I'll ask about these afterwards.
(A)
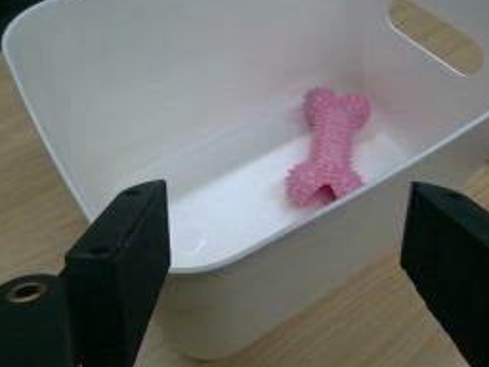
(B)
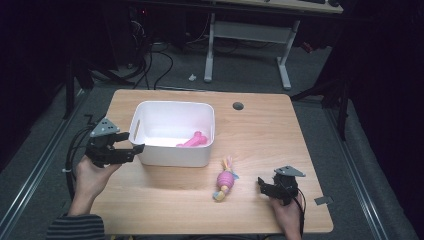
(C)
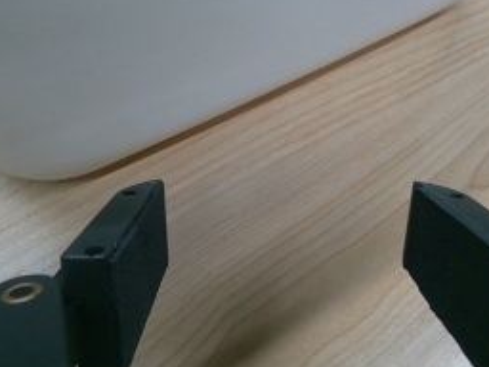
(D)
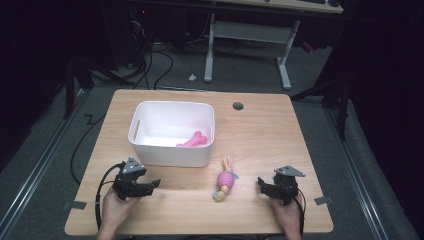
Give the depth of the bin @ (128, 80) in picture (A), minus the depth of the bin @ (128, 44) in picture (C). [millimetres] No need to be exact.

171 mm

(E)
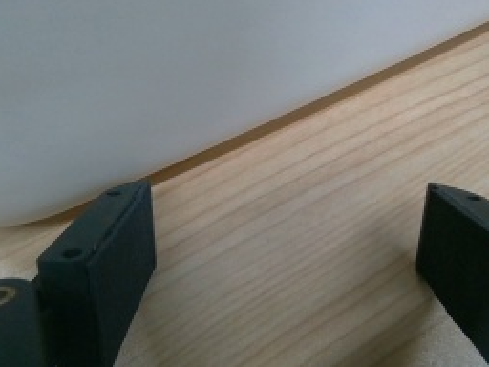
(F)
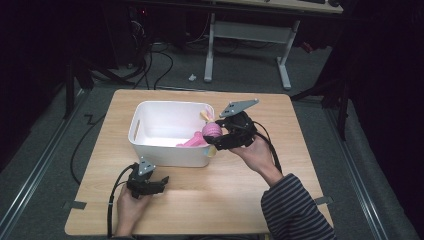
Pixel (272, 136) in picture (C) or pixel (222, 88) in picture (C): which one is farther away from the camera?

pixel (272, 136) in picture (C)

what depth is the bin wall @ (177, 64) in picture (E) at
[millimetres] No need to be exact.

about 84 mm

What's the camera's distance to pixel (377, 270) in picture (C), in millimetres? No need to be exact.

about 143 mm

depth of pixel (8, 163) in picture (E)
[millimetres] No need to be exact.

about 84 mm

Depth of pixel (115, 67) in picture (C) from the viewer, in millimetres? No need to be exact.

about 110 mm

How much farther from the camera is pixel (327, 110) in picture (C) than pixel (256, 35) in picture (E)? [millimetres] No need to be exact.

86 mm

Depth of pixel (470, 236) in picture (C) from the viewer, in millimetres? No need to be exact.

about 78 mm

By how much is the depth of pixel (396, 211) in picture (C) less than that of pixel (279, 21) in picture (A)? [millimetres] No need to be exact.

165 mm

